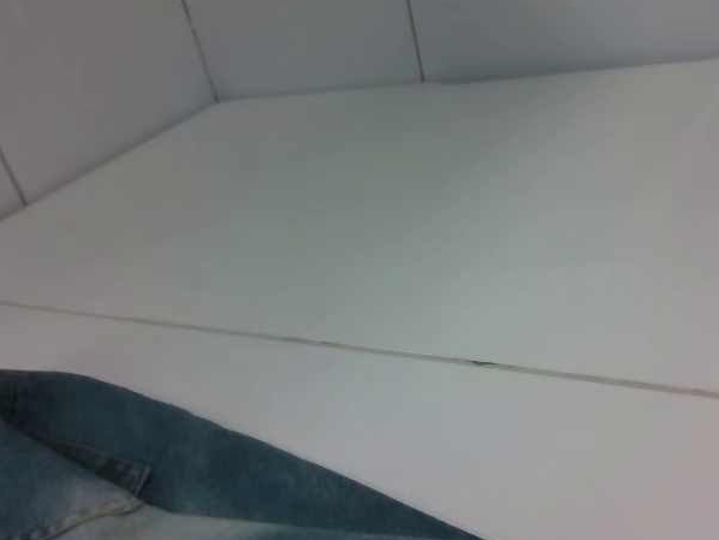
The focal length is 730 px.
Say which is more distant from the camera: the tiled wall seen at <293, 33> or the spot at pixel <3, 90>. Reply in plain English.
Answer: Comparing the spot at pixel <3, 90> and the tiled wall seen at <293, 33>, the more distant object is the tiled wall seen at <293, 33>.
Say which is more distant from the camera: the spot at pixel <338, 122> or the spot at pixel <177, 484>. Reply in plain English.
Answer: Comparing the spot at pixel <177, 484> and the spot at pixel <338, 122>, the more distant object is the spot at pixel <338, 122>.
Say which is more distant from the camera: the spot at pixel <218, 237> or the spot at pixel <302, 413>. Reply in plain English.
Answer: Comparing the spot at pixel <302, 413> and the spot at pixel <218, 237>, the more distant object is the spot at pixel <218, 237>.
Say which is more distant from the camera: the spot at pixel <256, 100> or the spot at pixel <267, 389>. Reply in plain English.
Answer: Comparing the spot at pixel <267, 389> and the spot at pixel <256, 100>, the more distant object is the spot at pixel <256, 100>.
